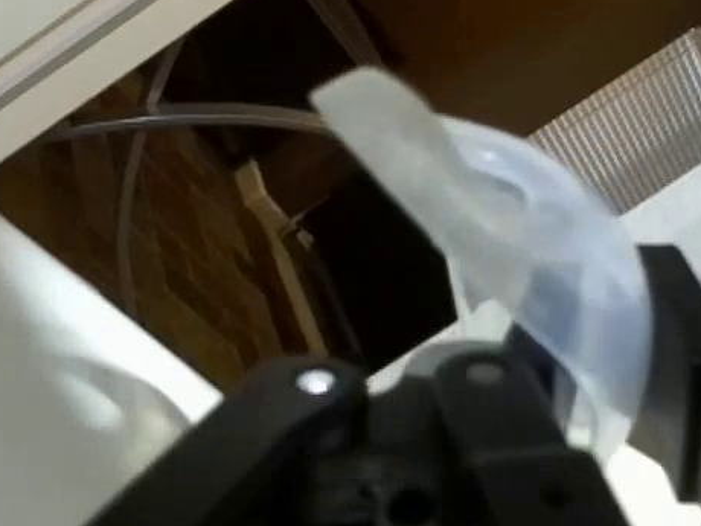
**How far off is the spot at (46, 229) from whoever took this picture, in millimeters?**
2448 millimeters

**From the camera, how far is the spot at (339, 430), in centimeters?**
11.5 centimeters

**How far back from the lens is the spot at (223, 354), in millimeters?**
3024 millimeters

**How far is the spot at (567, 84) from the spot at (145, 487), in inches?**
160.2 inches

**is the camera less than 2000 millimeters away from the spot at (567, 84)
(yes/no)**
No

